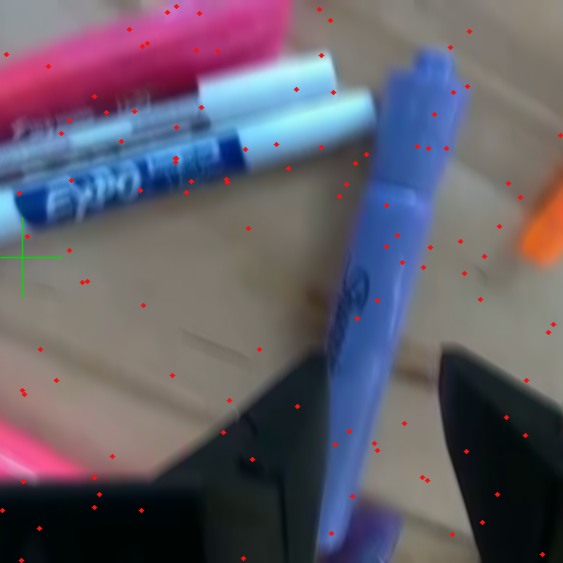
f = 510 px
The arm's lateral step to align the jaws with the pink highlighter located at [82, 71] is 2.5 in left.
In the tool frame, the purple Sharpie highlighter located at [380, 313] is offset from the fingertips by 0.0 in left, 0.3 in up and 0.4 in forward.
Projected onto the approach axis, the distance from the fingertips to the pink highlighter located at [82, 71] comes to 0.6 in.
